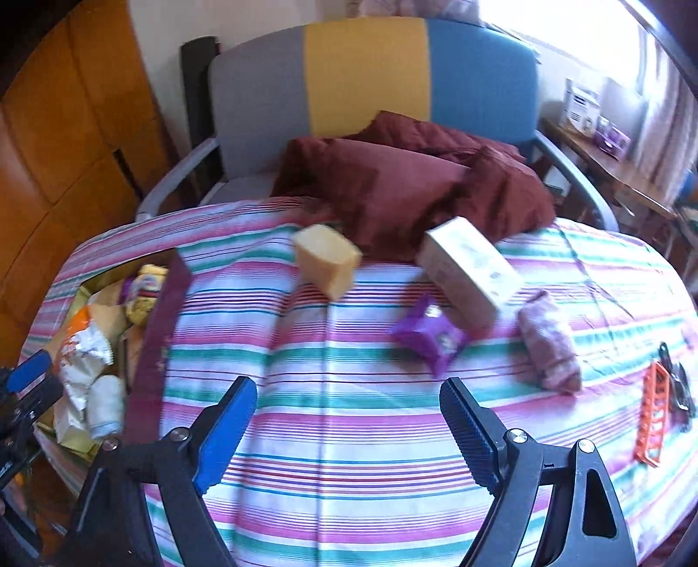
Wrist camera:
### What's the range from the camera to the purple packet?
Around 21.7 centimeters

### The striped-back chair and the cream box: which is further from the camera?
The striped-back chair

### In the real world, how wide is the purple packet?
Around 5.7 centimeters

### Between the purple packet at (430, 340) and the striped-back chair at (371, 74), what's the distance?
Around 80.7 centimeters

### Distance of the pink pouch from the lens?
Around 19.3 centimeters

### Of the two, the yellow sponge block and the maroon jacket, which is closest to the camera?
The yellow sponge block

